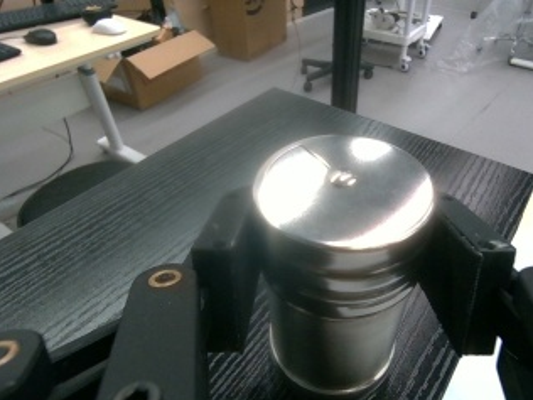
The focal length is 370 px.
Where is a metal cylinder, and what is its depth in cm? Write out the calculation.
Position in the image: (343, 191)
Opposite edges: (265, 248), (414, 282)
Apparent size = sqrt((414 - 265)^2 + (282 - 248)^2) = 153 px
True size ≈ 3.0 cm
Distance = focal length * true size / apparent size = 370 * 3.0 / 153 = 7.3 cm
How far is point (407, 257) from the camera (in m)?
0.06
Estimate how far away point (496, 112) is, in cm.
205.0
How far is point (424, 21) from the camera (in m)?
2.57
